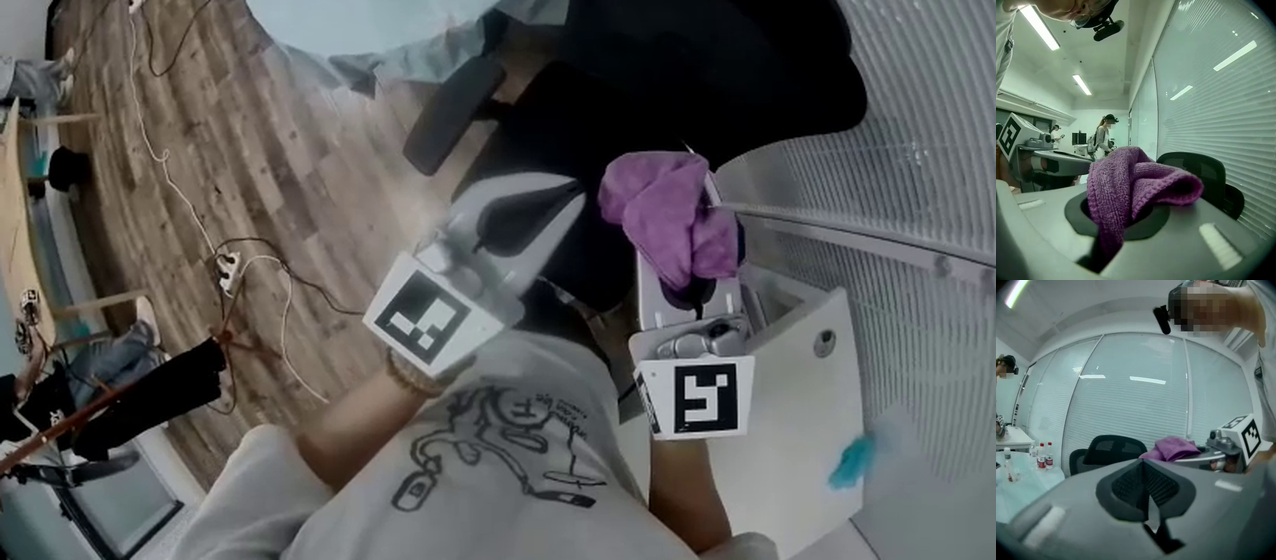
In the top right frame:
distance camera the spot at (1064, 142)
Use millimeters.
3453 mm
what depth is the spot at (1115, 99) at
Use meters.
4.058 m
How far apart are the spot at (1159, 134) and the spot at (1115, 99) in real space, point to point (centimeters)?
396.7 cm
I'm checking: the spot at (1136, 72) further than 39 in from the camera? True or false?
True
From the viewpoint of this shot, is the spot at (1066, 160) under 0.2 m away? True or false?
True
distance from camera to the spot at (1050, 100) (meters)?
2.033 m
